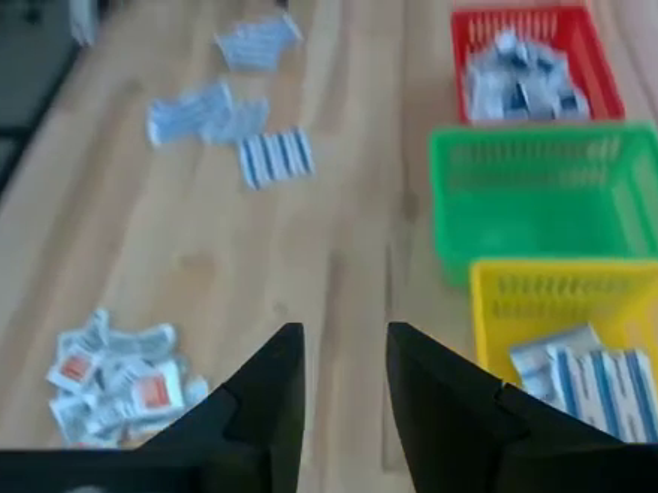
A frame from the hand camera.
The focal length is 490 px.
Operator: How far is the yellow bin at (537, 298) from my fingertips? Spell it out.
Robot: nine inches
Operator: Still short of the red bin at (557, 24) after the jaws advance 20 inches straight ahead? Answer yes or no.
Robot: no
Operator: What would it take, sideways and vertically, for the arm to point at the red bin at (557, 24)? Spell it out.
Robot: right: eight inches, up: four inches
